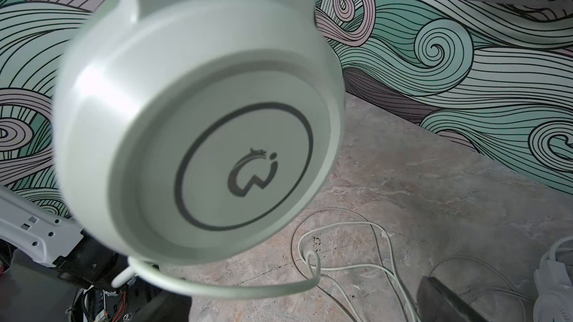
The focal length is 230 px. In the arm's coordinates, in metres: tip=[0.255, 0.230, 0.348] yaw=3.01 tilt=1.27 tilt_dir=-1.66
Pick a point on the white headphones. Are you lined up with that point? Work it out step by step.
White headphones: at (570, 319)
Going straight down, the gripper lands: below the picture
Offset right in the picture ≈ 0.286 m
Offset up in the picture ≈ 0.036 m
Picture right, in the arm's axes = (cos(yaw), sin(yaw)) = (cos(3.01), sin(3.01)) = (-0.991, 0.131)
Picture up, in the arm's axes = (-sin(yaw), cos(yaw)) = (-0.131, -0.991)
Move = offset right · picture right + offset up · picture up = 0.286 · (-0.991, 0.131) + 0.036 · (-0.131, -0.991) = (-0.288, 0.002) m
New position = tip + move = (0.255, 0.230) + (-0.288, 0.002) = (-0.033, 0.232) m
Length of the move = √((-0.288)² + 0.002²) = 0.288 m
Lined up (within 0.02 m)? 0.288 ≥ 0.02, so no
